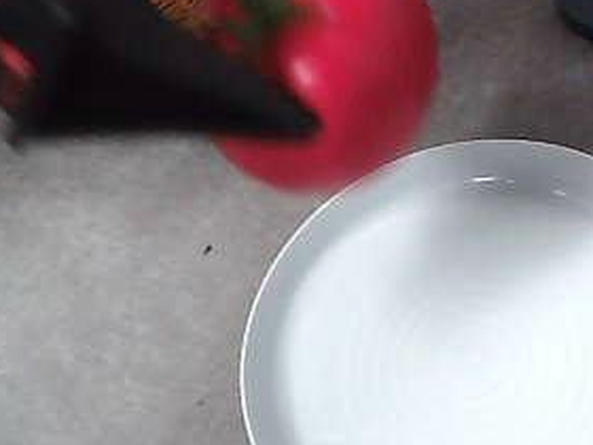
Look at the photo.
What depth does the camera see the spot at pixel column 100, row 37 at? Answer: In this image, the depth of the spot at pixel column 100, row 37 is roughly 232 millimetres.
Which is the more distant of the spot at pixel column 488, row 49 and the spot at pixel column 342, row 151? Answer: Between the spot at pixel column 488, row 49 and the spot at pixel column 342, row 151, the greater distance from the camera belongs to the spot at pixel column 488, row 49.
how far away is the spot at pixel column 500, row 352 from the camera in this shot Answer: Measured from the camera, the spot at pixel column 500, row 352 is 373 millimetres away.
Where along the depth axis is the spot at pixel column 123, row 342, counting from the camera? Answer: The scene depth at the spot at pixel column 123, row 342 is 441 millimetres.
Work out how far the spot at pixel column 162, row 22 is from the camera's viewpoint. Answer: The distance between the camera and the spot at pixel column 162, row 22 comes out to 239 millimetres.
Estimate the distance from the camera to the spot at pixel column 47, row 151. Answer: The depth of the spot at pixel column 47, row 151 is 521 millimetres.
how far apart the spot at pixel column 488, row 49 and the spot at pixel column 500, row 352 Answer: The 3D distance between the spot at pixel column 488, row 49 and the spot at pixel column 500, row 352 comes to 155 millimetres.
